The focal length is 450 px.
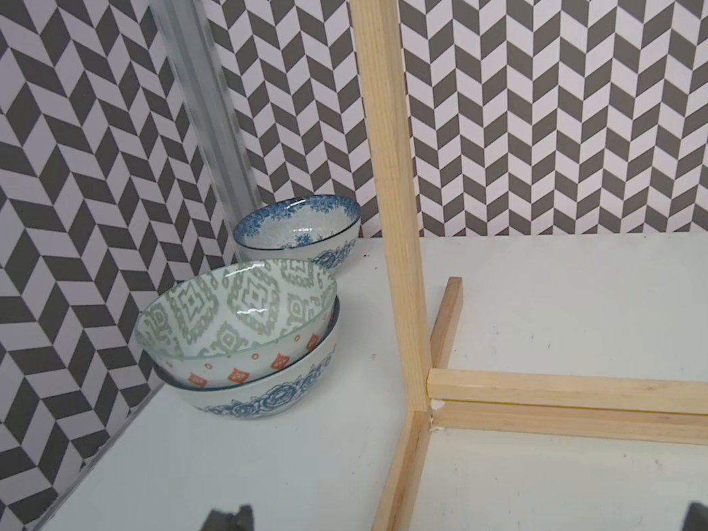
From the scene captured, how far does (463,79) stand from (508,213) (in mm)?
147

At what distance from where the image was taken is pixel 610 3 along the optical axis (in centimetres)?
37.0

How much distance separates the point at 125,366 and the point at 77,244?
10.7 centimetres

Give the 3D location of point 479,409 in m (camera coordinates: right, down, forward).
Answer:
(0.081, 0.085, 0.275)

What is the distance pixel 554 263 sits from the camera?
0.43 metres

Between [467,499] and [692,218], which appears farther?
[692,218]

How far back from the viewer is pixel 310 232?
1.732ft

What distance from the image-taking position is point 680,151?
1.319ft

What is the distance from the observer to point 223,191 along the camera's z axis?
0.55 metres

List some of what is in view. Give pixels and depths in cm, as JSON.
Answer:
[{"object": "wooden rack", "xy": [388, 110], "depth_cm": 20.5}]

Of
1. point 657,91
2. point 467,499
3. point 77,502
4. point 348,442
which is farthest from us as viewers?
point 657,91

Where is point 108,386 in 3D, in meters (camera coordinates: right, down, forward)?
(-0.195, 0.094, 0.420)

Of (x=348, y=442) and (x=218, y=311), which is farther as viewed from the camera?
(x=218, y=311)

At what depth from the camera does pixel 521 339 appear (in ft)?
1.15

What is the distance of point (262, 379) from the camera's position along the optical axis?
0.30 metres

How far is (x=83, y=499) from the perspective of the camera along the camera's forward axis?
335mm

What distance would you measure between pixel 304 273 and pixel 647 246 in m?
0.34

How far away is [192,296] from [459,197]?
11.22 inches
